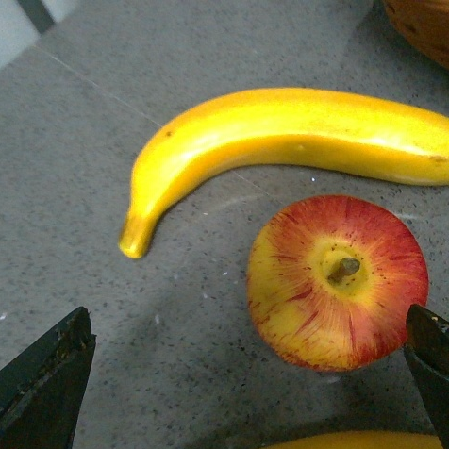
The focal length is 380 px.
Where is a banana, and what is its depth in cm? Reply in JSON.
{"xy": [355, 134], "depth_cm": 18.6}
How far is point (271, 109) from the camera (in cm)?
19.8
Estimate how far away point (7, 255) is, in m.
0.238
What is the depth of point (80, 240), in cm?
23.2
